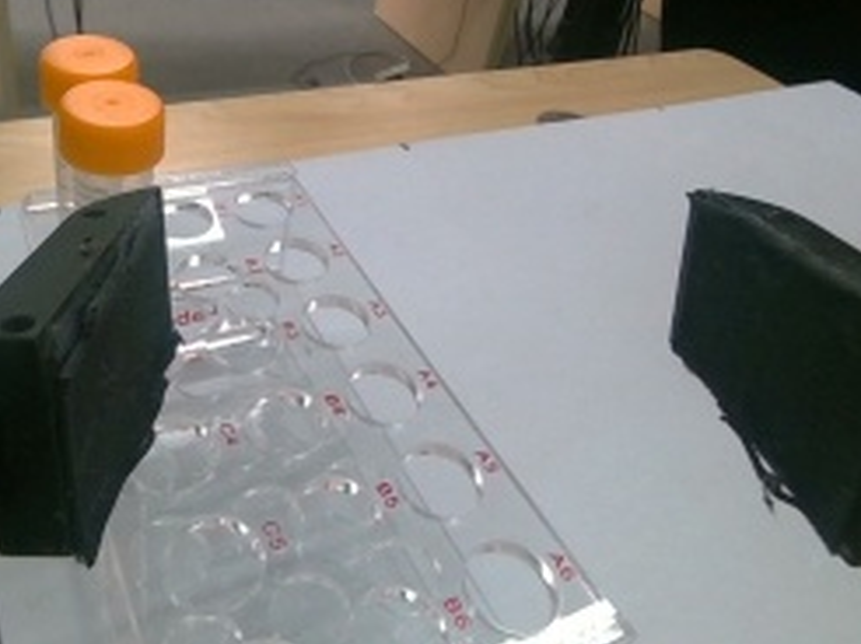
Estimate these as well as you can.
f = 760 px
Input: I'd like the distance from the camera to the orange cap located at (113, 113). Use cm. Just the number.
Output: 14.9
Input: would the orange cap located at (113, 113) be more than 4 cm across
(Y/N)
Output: N
